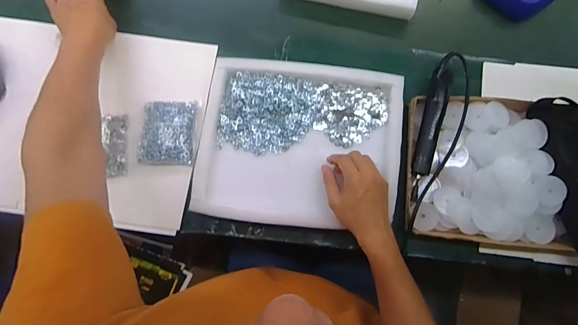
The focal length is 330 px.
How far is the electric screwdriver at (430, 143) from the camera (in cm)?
57.7
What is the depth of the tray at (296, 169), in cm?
59.3
